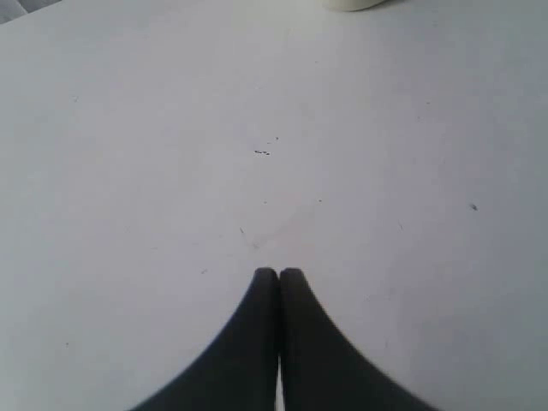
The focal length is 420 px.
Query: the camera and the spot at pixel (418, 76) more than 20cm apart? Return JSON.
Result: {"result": true}
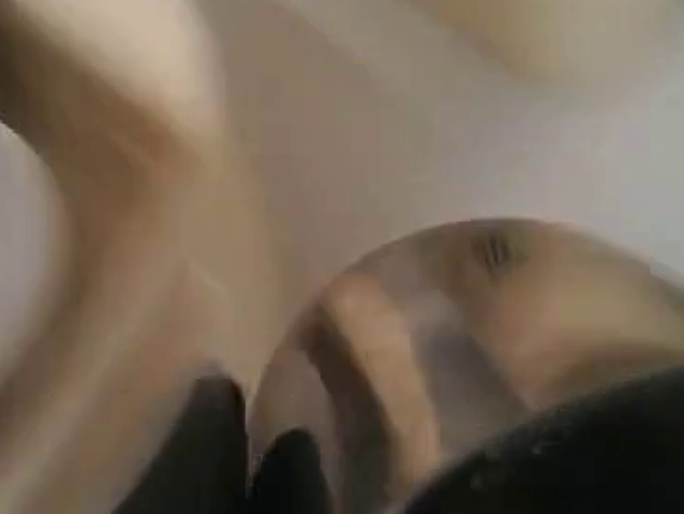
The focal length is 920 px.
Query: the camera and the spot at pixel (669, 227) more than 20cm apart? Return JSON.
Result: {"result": true}
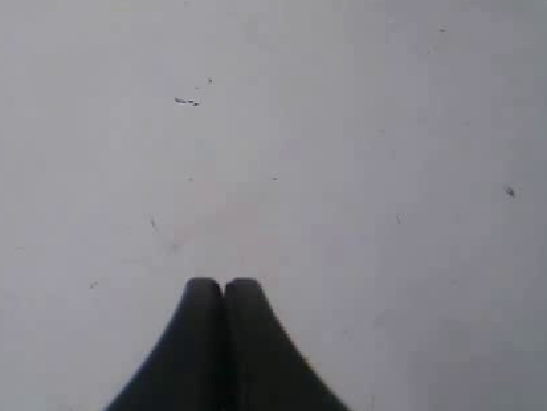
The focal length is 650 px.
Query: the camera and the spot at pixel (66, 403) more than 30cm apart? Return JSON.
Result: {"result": false}
